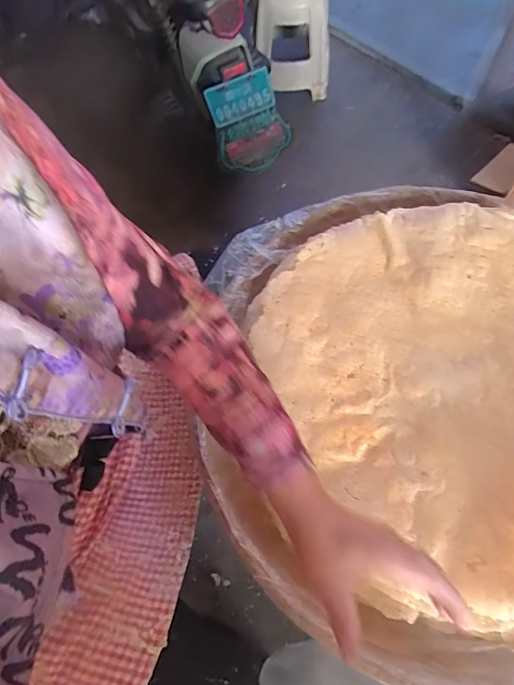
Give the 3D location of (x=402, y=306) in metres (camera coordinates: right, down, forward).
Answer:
(0.213, -0.053, 0.627)

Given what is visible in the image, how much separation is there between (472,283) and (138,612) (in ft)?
2.01

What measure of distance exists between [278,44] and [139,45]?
0.59 metres

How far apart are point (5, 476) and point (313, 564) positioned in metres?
0.23

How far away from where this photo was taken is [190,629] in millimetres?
505

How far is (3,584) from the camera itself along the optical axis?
0.21m

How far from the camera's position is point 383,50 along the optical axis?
1.74m

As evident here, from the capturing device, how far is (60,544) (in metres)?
0.25

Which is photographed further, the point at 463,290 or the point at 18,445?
the point at 463,290

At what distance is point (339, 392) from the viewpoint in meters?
0.57

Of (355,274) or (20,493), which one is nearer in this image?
(20,493)

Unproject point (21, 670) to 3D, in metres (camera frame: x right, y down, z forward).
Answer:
(-0.119, 0.166, 0.217)

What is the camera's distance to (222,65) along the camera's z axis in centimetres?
117.5

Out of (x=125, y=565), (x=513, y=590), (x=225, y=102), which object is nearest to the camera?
(x=513, y=590)

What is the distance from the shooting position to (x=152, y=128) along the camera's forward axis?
1.60m

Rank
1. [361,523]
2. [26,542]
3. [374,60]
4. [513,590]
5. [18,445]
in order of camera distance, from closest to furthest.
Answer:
1. [26,542]
2. [18,445]
3. [361,523]
4. [513,590]
5. [374,60]

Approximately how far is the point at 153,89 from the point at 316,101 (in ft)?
2.03

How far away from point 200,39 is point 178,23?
0.18 meters

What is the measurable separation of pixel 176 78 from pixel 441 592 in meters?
1.60

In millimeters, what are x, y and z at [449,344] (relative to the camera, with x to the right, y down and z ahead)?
(268, 3, 596)

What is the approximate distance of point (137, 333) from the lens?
374 millimetres

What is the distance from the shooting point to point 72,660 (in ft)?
1.43

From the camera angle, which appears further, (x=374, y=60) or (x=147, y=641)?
(x=374, y=60)
